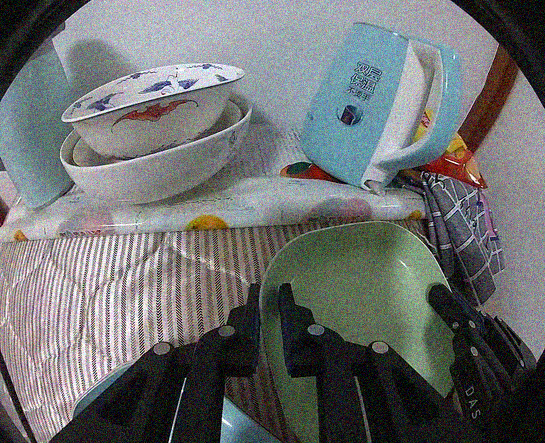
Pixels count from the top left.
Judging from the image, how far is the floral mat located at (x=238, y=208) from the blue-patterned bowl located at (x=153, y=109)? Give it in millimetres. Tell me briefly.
I get 103 millimeters.
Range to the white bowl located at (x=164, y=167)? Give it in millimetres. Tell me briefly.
Approximately 118 millimeters.
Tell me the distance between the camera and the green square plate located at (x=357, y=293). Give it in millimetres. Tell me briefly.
139 millimeters.
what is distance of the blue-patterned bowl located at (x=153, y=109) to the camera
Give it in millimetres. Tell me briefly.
97 millimeters.
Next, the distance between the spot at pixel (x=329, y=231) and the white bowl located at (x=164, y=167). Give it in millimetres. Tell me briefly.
Looks like 114 millimeters.
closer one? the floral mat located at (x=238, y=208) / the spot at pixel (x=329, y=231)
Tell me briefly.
It looks like the spot at pixel (x=329, y=231) is nearer.
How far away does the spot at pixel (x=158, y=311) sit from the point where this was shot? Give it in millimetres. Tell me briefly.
Depth: 135 millimeters.
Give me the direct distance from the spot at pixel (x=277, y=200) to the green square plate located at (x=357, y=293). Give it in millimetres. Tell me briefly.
It's about 101 millimeters.
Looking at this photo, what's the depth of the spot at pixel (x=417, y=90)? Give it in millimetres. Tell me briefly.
Roughly 118 millimeters.
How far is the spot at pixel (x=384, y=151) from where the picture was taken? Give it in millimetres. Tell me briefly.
About 179 millimeters from the camera.
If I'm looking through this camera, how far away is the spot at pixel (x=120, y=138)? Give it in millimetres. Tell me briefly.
About 105 millimeters from the camera.
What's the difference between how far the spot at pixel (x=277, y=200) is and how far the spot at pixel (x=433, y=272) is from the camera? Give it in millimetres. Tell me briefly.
54 millimeters.
